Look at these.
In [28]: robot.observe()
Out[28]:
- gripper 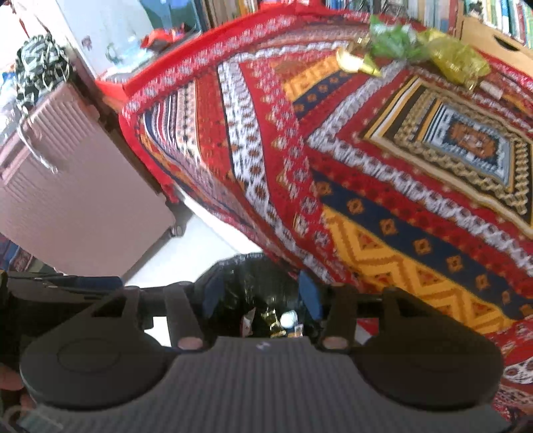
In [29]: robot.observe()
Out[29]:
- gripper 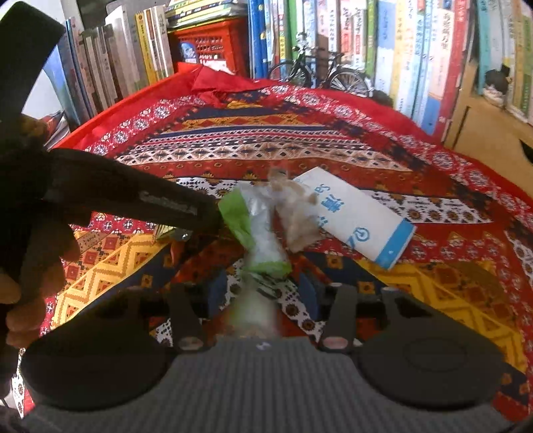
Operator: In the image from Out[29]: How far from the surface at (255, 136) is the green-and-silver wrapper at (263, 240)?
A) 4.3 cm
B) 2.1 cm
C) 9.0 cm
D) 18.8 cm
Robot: D
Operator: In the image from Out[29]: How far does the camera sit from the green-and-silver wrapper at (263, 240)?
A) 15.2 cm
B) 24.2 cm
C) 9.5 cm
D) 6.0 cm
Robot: A
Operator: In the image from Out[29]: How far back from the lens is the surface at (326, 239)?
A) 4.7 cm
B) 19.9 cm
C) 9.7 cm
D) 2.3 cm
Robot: B
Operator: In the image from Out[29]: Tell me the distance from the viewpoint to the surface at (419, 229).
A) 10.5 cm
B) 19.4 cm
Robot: B
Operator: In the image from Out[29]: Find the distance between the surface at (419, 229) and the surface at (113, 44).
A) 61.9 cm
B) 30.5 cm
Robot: A
